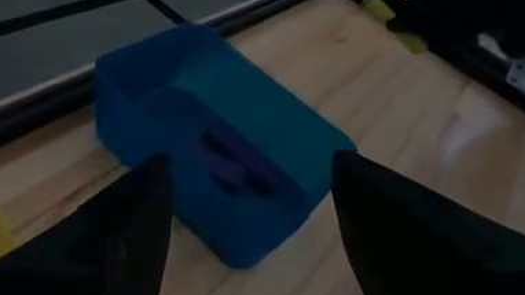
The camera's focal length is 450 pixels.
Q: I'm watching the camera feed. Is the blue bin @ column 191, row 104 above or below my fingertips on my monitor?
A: above
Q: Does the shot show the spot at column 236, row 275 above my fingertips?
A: no
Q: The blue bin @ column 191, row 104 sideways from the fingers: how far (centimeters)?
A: left: 3.0 centimeters
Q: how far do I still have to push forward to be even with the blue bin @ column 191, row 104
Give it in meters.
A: ~0.292 meters
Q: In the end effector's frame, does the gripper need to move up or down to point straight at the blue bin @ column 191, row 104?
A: down
